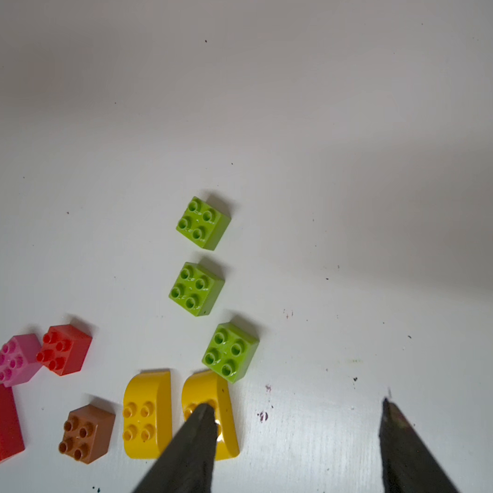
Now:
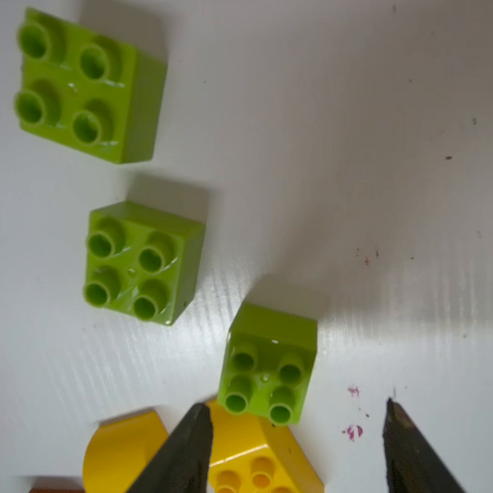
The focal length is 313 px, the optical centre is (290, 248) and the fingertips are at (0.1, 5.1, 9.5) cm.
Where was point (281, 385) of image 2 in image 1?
[231, 358]
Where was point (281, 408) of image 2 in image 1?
[227, 368]
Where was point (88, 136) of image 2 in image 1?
[196, 236]
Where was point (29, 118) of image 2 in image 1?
[180, 226]
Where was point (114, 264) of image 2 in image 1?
[185, 283]
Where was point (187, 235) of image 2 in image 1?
[216, 280]
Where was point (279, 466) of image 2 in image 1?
[218, 413]
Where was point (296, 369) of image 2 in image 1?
[238, 350]
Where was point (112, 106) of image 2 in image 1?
[207, 229]
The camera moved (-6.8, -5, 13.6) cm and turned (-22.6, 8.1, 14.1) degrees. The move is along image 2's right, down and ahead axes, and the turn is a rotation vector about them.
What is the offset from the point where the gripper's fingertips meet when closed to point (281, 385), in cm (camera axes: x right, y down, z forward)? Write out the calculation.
Match in image 1: (231, 358)
Lens distortion: small
Without the rotation = (231, 358) rotated by (22.6, -8.1, -14.1) degrees = (202, 249)
Disparity in y = 249 - 385 = -136 px
Pixels from centre = 249 - 248 = 1 px
Depth = (focal length * move down - pixels from centre * move ahead) / disparity = (313 * (-5) - 1 * 13.6) / (-136) = (-1565 - 13.6) / (-136) = -1578.6 / (-136) = 11.6 cm
Right of the camera: about -0.3 cm
Down from the camera: about 4.7 cm
Offset = (right, down, depth) - fingertips = (-0.3, 4.7, 11.6) - (0.1, 5.1, 9.5) = (-0.4, -0.4, 2.1) cm
If I closed now, would that point be between the fingertips? no
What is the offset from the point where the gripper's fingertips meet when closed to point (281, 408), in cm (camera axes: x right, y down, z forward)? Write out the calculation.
Match in image 1: (227, 368)
Lens distortion: small
Without the rotation = (227, 368) rotated by (22.6, -8.1, -14.1) degrees = (201, 258)
Disparity in y = 258 - 408 = -150 px
Pixels from centre = 258 - 248 = 10 px
Depth = (focal length * move down - pixels from centre * move ahead) / disparity = (313 * (-5) - 10 * 13.6) / (-150) = (-1565 - 136) / (-150) = -1701 / (-150) = 11.3 cm
Right of the camera: about -0.3 cm
Down from the camera: about 5.4 cm
Offset = (right, down, depth) - fingertips = (-0.3, 5.4, 11.3) - (0.1, 5.1, 9.5) = (-0.4, 0.3, 1.8) cm
If I closed now, would that point be between the fingertips? maybe
